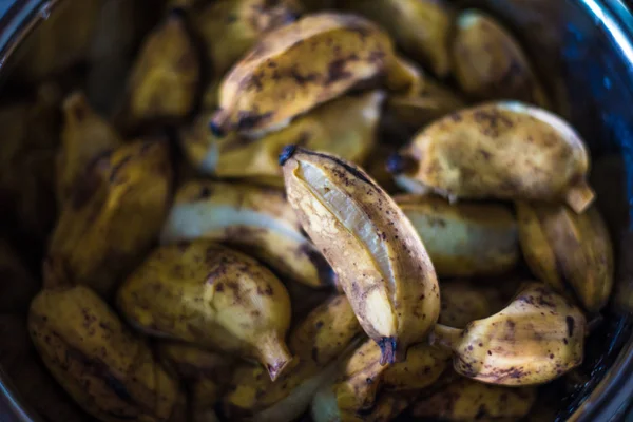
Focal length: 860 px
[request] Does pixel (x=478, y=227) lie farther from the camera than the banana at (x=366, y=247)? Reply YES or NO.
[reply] YES
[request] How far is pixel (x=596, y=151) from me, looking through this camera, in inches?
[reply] It's 19.1 in away.
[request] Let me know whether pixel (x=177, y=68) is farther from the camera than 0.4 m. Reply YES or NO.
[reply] YES
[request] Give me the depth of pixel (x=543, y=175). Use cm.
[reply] About 44.5 cm.
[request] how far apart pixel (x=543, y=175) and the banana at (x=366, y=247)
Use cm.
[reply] The distance is about 11.7 cm.
